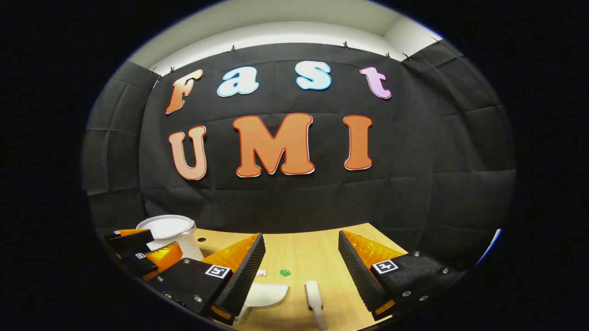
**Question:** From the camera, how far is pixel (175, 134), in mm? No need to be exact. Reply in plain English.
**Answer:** Its depth is about 532 millimeters.

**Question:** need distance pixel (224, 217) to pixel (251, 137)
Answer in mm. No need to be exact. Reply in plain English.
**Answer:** 455 millimeters

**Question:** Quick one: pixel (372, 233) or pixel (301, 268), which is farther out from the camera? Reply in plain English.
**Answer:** Pixel (372, 233), by depth.

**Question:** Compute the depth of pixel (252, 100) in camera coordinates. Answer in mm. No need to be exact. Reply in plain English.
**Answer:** Maybe 567 millimeters.

